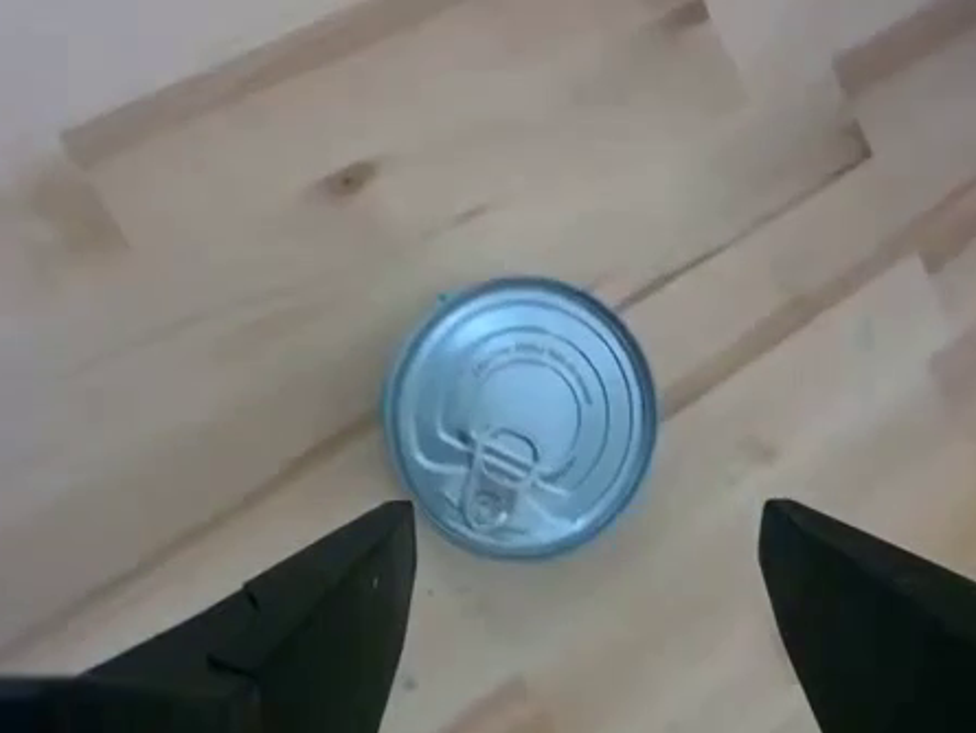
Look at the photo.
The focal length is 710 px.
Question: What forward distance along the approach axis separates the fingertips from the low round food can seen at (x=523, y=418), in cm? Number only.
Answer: 10.5

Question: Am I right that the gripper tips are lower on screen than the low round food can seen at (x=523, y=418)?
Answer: yes

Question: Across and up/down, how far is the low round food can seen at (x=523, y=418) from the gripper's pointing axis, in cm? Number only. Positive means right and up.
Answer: (-1.3, -2.3)

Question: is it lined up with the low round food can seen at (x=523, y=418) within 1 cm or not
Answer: no

